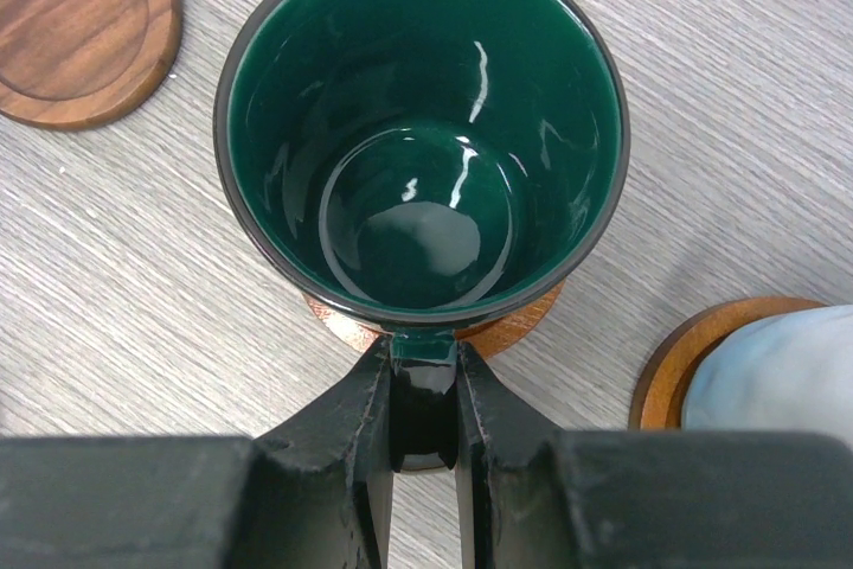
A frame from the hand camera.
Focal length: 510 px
### Q: how far are the fingertips from the orange-brown ringed wooden coaster located at (697, 337)?
109 millimetres

### What is the distance that the fingertips are from the dark green ceramic mug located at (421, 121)?
72 millimetres

